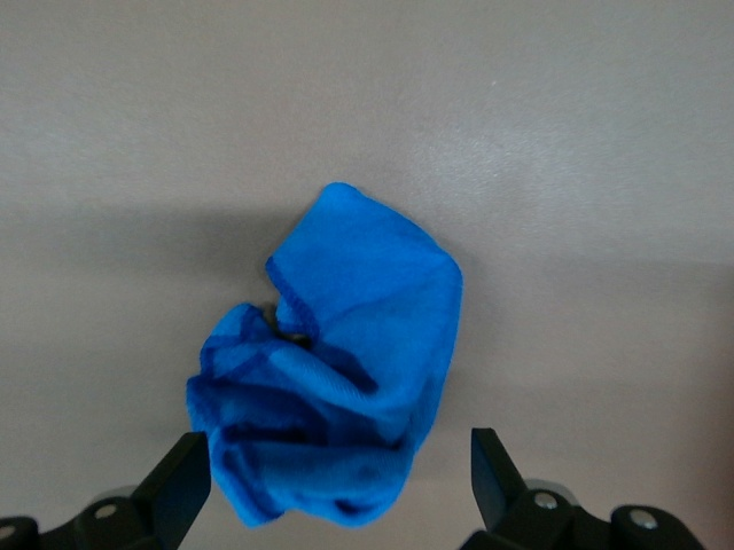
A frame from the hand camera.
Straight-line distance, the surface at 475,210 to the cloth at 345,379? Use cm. 9.3
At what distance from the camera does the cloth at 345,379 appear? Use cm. 17.4
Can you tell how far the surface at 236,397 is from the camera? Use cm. 17.6
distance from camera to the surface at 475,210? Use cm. 19.8
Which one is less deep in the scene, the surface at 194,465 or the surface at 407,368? surface at 194,465
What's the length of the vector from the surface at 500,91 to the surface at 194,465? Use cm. 18.5
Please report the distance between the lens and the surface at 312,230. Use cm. 19.4
